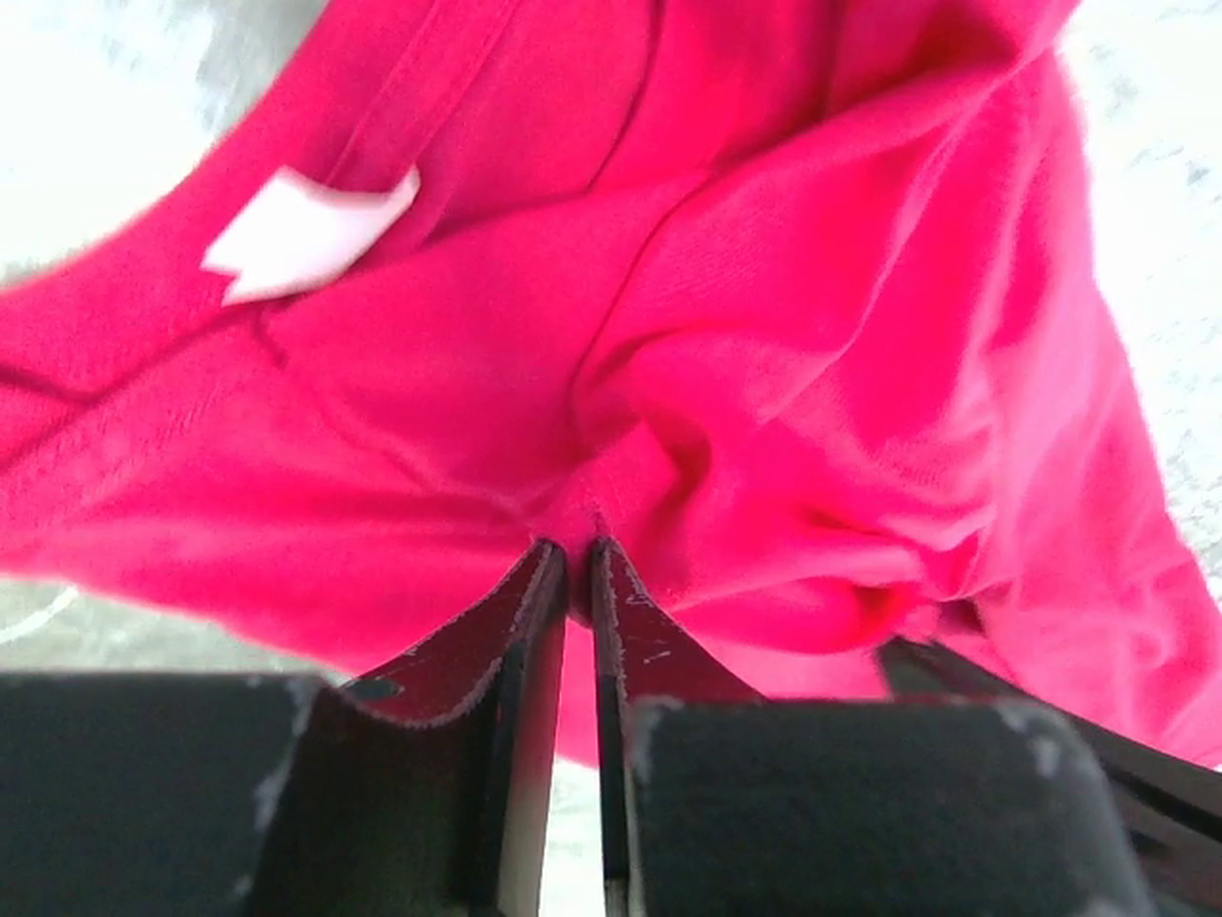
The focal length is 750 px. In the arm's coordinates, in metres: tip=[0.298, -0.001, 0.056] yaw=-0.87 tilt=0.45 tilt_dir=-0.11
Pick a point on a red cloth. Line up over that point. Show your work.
Red cloth: at (732, 295)
Where the gripper would land: (574, 542)
Error right in the image ≈ 0.045 m
Error up in the image ≈ 0.038 m
Image right, in the arm's axes = (cos(yaw), sin(yaw)) = (cos(-0.87), sin(-0.87)) = (0.645, -0.764)
Image up, in the arm's axes = (-sin(yaw), cos(yaw)) = (0.764, 0.645)
Move = error right · image right + error up · image up = 0.045 · (0.645, -0.764) + 0.038 · (0.764, 0.645) = (0.058, -0.010) m
New position = tip + move = (0.298, -0.001) + (0.058, -0.010) = (0.356, -0.011) m
Length of the move = √(0.058² + (-0.010)²) = 0.059 m
Lined up before the move (within 0.02 m)? 0.059 ≥ 0.02, so no
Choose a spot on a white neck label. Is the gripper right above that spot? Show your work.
White neck label: at (298, 234)
Where the gripper would land: (574, 542)
Error right in the image ≈ -0.040 m
Error up in the image ≈ 0.061 m
Image right, in the arm's axes = (cos(yaw), sin(yaw)) = (cos(-0.87), sin(-0.87)) = (0.645, -0.764)
Image up, in the arm's axes = (-sin(yaw), cos(yaw)) = (0.764, 0.645)
Move = error right · image right + error up · image up = -0.040 · (0.645, -0.764) + 0.061 · (0.764, 0.645) = (0.021, 0.070) m
New position = tip + move = (0.298, -0.001) + (0.021, 0.070) = (0.319, 0.069) m
Length of the move = √(0.021² + 0.070²) = 0.073 m
Lined up (within 0.02 m)? 0.073 ≥ 0.02, so no
